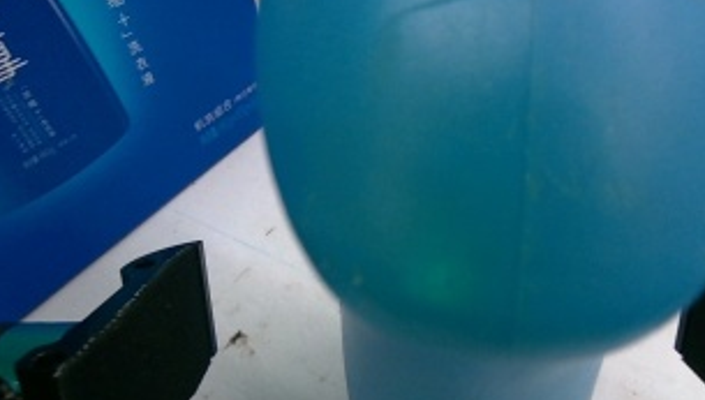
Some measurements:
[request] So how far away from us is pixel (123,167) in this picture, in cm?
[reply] 23.5 cm
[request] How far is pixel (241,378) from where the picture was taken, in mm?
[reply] 191 mm
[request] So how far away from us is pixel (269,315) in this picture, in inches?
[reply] 8.3 in
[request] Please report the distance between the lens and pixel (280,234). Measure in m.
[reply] 0.242 m
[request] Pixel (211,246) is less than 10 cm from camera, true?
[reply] No
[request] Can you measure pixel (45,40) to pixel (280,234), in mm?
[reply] 118 mm
